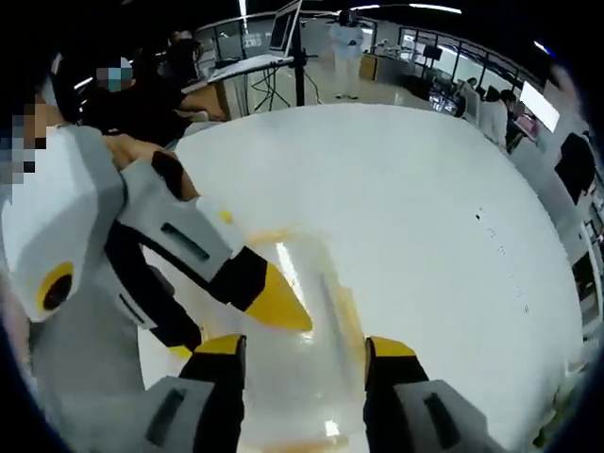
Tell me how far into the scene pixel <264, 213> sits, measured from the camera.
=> around 27.4 cm
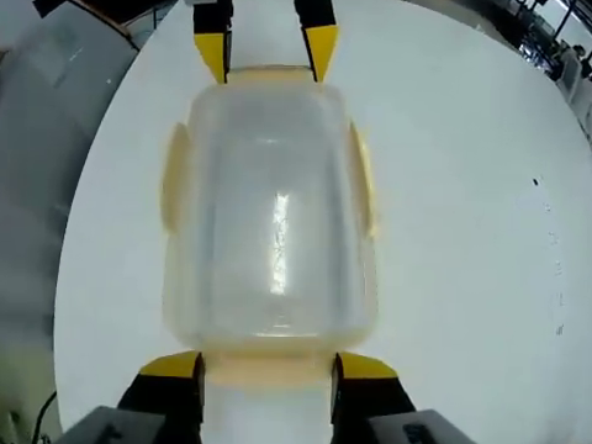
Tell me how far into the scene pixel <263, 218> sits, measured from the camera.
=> around 19.7 cm
